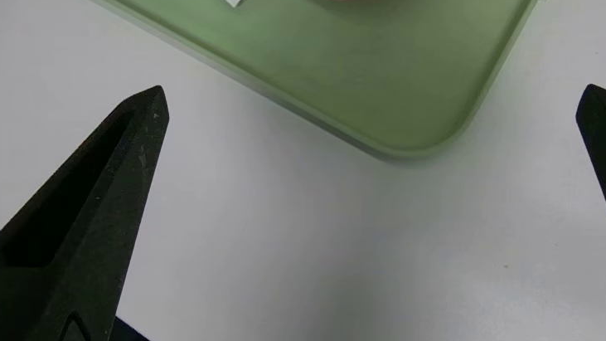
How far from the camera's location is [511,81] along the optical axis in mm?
264

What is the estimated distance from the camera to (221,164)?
0.957 ft

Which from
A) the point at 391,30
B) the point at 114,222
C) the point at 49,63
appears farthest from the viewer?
the point at 49,63

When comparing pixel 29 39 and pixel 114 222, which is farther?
pixel 29 39

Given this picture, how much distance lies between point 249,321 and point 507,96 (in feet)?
0.57

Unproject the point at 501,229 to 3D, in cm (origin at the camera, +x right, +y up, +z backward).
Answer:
(9.6, -2.8, -25.9)

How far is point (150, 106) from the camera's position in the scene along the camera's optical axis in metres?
0.11

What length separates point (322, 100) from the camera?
28.1cm

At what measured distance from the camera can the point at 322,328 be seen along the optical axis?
0.895 feet

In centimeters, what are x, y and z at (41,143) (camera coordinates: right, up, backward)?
(-15.1, 1.6, -31.5)

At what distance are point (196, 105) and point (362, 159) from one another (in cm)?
9.7

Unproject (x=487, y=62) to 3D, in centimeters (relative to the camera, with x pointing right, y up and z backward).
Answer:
(9.4, 5.5, -26.6)

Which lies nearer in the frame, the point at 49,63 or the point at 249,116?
the point at 249,116

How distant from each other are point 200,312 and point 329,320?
68mm

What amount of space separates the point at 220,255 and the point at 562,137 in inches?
7.19

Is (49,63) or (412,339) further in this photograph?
(49,63)

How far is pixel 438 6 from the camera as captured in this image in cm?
27.3

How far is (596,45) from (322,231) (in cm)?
16.6

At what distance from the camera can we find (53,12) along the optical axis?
12.67 inches

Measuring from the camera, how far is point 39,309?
0.233ft

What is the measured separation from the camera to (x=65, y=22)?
1.048 feet

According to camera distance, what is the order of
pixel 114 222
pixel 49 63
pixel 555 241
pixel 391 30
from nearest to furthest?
pixel 114 222 < pixel 555 241 < pixel 391 30 < pixel 49 63

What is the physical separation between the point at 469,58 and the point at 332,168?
0.295 feet
